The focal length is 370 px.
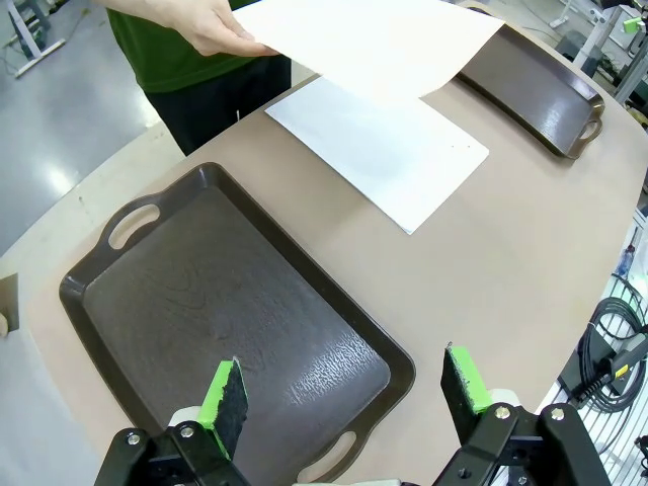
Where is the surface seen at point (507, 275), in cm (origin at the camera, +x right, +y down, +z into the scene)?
(25.3, 3.8, 46.0)

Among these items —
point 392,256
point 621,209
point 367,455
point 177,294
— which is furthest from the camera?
point 621,209

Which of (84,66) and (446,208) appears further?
(84,66)

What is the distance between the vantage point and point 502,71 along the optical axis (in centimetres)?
62.4

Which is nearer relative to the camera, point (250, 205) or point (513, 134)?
point (250, 205)

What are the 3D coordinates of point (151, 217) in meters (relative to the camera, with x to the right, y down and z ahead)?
(-0.234, -0.042, 0.460)

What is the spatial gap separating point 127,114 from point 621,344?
2.143m

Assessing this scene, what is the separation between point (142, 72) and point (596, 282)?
0.867 m

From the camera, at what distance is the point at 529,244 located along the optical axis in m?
0.480

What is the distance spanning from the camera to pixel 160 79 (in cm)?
59.6

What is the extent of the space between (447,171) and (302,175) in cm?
21.6

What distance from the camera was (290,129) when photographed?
21.14 inches

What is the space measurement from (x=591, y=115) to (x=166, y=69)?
0.862 meters

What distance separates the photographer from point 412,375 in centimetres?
38.2

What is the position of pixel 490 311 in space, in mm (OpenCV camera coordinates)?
(218, 82, 439)

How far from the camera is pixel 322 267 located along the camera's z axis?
0.454 m

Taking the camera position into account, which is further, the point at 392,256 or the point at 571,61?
the point at 571,61

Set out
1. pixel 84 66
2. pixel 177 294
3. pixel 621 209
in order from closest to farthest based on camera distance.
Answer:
pixel 177 294 < pixel 621 209 < pixel 84 66

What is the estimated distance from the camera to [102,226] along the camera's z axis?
446 mm

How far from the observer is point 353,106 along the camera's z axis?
0.562 m

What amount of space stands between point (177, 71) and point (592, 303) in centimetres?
80.8

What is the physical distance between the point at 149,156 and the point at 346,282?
1.424 meters

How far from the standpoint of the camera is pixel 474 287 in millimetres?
452
